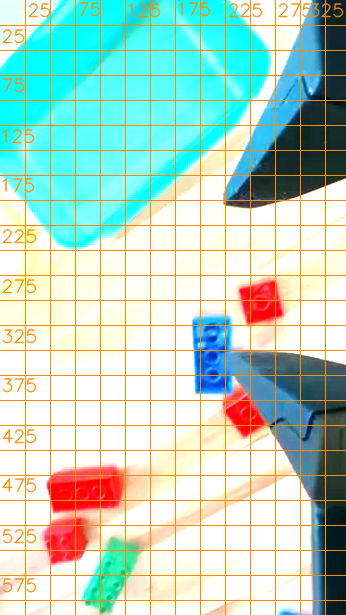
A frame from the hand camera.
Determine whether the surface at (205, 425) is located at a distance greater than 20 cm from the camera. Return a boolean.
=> True
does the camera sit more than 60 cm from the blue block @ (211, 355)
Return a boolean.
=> False
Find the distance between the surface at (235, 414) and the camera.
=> 30.2 cm
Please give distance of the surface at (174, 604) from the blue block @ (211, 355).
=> 27.1 cm
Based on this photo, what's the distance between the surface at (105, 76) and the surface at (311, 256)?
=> 22.9 cm
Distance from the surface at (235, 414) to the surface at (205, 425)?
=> 3.8 cm
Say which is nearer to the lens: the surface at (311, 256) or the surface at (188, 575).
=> The surface at (311, 256)
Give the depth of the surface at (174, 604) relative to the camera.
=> 35.8 cm
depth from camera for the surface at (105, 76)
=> 29.3 cm
